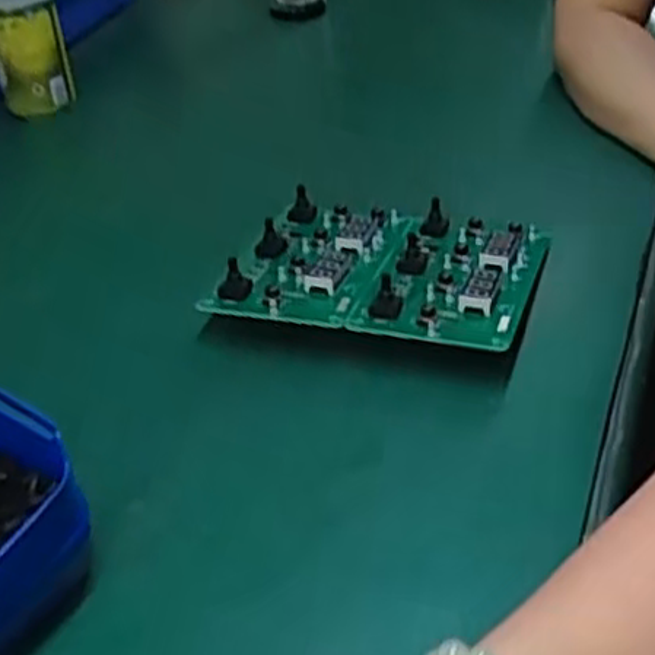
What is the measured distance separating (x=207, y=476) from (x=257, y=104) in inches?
32.18

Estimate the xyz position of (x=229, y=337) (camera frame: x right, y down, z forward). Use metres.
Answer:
(-0.062, 0.006, 0.651)

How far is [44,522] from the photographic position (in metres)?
0.474

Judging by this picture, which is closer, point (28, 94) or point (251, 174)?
point (28, 94)

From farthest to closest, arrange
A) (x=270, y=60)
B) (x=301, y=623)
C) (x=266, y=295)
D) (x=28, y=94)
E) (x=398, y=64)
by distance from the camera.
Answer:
(x=270, y=60) > (x=398, y=64) > (x=28, y=94) > (x=266, y=295) > (x=301, y=623)

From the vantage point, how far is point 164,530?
0.536 metres

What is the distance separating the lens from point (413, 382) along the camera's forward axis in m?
0.607

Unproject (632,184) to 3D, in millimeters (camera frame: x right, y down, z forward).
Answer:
(235, -110, 776)

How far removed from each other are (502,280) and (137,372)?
23.9 cm

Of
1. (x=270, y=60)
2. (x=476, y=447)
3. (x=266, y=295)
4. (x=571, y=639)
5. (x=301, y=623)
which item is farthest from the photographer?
(x=270, y=60)

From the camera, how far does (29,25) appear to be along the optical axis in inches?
36.81

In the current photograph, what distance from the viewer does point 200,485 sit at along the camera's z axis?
1.855 ft

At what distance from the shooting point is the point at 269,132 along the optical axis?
4.297 feet

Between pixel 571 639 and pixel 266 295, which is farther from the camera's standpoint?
pixel 266 295

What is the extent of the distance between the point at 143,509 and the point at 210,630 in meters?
0.085

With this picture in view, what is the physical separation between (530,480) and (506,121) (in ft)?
2.186

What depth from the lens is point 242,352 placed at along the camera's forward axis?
64.1cm

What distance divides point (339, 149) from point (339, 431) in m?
0.739

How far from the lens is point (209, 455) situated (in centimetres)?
58.3

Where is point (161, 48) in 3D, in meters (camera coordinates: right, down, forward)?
(-0.230, -0.386, 1.415)

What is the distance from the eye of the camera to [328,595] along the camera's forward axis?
50.4cm

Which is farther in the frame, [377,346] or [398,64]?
[398,64]

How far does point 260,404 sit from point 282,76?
2.401ft
